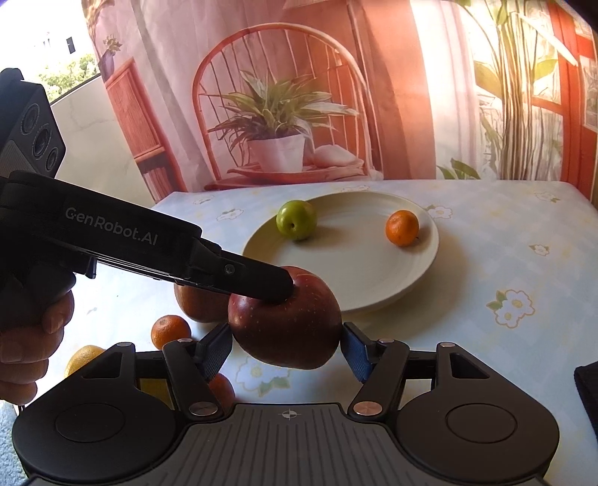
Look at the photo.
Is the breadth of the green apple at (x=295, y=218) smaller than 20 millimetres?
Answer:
no
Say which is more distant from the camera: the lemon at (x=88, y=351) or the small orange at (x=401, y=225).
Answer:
the small orange
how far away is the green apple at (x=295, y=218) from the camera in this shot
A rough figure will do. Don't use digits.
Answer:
two hundred ninety-six millimetres
